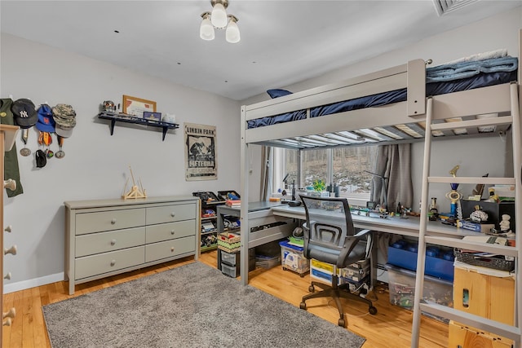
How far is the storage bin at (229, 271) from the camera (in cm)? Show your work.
Edge pixels: (220, 269), (238, 273)
Actual size ≈ 22.2 cm
Size in pixels = √((238 − 220)² + (273 − 269)²) = 18 px
Focal length ≈ 240 px
Distance from the camera = focal length × actual size / size in pixels = 240 × 22.2 / 18 = 296.0 cm
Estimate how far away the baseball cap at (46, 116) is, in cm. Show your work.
Edge pixels: (45, 103), (45, 132)
Actual size ≈ 30.8 cm
Size in pixels = 132 − 103 = 29 px
Distance from the camera = focal length × actual size / size in pixels = 240 × 30.8 / 29 = 254.9 cm
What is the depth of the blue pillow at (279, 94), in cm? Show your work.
Edge pixels: (267, 94), (292, 92)
Actual size ≈ 25.5 cm
Size in pixels = √((292 − 267)² + (94 − 92)²) = 25 px
Distance from the camera = focal length × actual size / size in pixels = 240 × 25.5 / 25 = 244.8 cm
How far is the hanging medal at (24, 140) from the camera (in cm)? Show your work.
Edge pixels: (23, 128), (25, 156)
Actual size ≈ 29.9 cm
Size in pixels = √((25 − 23)² + (156 − 128)²) = 28 px
Distance from the camera = focal length × actual size / size in pixels = 240 × 29.9 / 28 = 256.3 cm
